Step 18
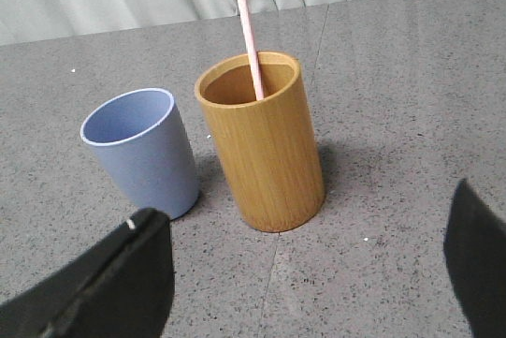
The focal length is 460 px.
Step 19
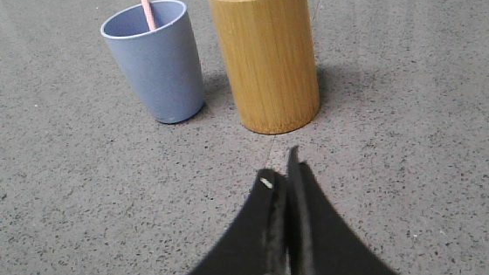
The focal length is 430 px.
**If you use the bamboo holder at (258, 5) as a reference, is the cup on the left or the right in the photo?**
left

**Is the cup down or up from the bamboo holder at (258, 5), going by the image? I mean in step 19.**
down

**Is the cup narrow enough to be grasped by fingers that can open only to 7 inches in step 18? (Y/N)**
Y

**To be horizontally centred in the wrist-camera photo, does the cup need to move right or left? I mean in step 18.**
right

